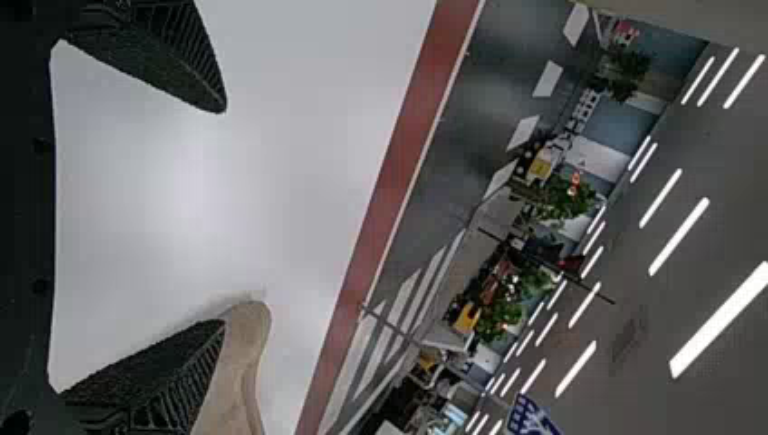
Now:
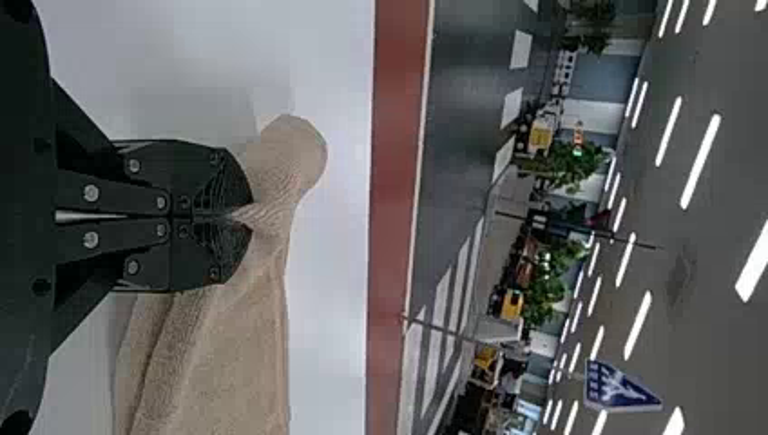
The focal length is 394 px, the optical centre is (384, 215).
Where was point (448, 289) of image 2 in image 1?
[412, 288]
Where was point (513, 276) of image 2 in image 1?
[478, 289]
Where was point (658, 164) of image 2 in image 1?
[641, 225]
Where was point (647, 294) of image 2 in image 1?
[593, 344]
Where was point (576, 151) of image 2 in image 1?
[571, 191]
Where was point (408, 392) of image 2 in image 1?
[347, 374]
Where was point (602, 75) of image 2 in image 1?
[618, 123]
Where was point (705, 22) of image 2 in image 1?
[726, 106]
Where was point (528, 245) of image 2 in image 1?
[500, 264]
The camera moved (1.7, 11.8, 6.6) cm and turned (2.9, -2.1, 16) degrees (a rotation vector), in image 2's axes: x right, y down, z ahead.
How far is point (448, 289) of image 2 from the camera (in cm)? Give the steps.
Same point in image 1: (412, 288)
Lens distortion: small
With the camera's turn undone = (412, 288) rotated by (-2.9, 2.1, -16) degrees = (449, 296)
Shift in y = 296 - 289 = 7 px, too small to triangulate
Depth ~ 530.3 cm
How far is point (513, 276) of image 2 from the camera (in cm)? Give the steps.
Same point in image 1: (478, 289)
Lens distortion: small
With the camera's turn undone = (478, 289) rotated by (-2.9, 2.1, -16) degrees = (514, 279)
Shift in y = 279 - 276 = 3 px, too small to triangulate
Depth ~ 1140.6 cm
